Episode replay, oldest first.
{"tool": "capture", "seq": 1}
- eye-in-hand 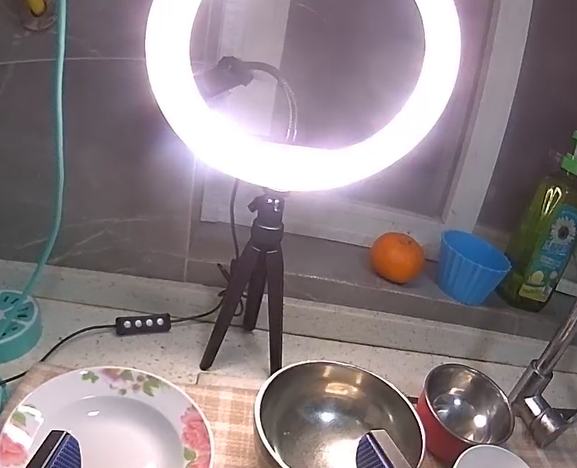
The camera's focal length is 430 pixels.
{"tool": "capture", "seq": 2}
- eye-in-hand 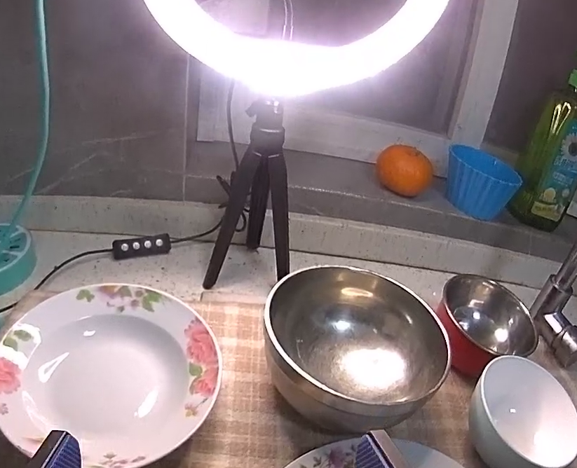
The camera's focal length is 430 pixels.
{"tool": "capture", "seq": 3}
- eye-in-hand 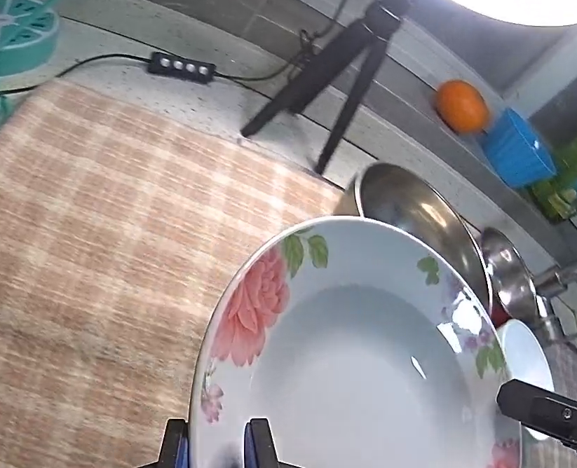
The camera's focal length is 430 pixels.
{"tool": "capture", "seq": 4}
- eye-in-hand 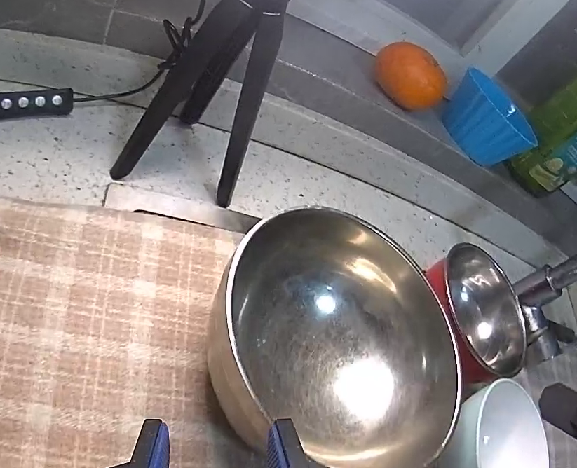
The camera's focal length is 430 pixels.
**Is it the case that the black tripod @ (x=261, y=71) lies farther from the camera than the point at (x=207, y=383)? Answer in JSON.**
{"answer": true}

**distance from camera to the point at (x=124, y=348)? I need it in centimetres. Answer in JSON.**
{"answer_cm": 20.6}

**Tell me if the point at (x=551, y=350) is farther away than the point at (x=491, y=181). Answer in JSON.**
{"answer": false}

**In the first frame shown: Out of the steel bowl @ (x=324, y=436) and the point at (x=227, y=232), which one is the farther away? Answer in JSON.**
{"answer": "point at (x=227, y=232)"}

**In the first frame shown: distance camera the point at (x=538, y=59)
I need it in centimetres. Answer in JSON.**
{"answer_cm": 55.4}

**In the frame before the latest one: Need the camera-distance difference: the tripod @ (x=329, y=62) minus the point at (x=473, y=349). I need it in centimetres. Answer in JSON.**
{"answer_cm": 16.8}

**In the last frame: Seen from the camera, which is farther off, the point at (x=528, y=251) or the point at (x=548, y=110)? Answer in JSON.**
{"answer": "point at (x=528, y=251)"}

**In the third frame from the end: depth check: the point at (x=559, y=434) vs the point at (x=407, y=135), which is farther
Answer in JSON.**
{"answer": "point at (x=407, y=135)"}

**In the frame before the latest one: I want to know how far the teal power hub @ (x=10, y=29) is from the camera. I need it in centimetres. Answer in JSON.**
{"answer_cm": 30.6}

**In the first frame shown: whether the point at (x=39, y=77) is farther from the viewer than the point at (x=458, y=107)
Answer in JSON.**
{"answer": false}

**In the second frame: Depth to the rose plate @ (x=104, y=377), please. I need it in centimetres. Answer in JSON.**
{"answer_cm": 30.2}

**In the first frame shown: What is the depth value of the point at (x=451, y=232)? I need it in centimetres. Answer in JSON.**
{"answer_cm": 62.0}

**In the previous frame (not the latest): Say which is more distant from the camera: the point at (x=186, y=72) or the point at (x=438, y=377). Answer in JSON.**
{"answer": "point at (x=186, y=72)"}

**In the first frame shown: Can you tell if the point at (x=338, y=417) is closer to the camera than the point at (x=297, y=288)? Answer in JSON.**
{"answer": true}

